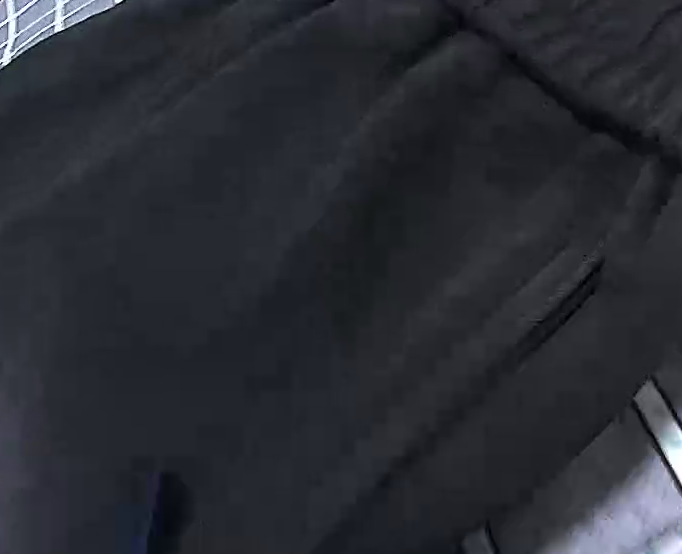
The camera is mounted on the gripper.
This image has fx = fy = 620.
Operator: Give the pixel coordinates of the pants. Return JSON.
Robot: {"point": [263, 238]}
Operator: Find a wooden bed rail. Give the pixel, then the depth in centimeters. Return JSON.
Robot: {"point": null, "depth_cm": null}
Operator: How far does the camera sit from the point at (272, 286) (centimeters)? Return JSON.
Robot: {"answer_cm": 12}
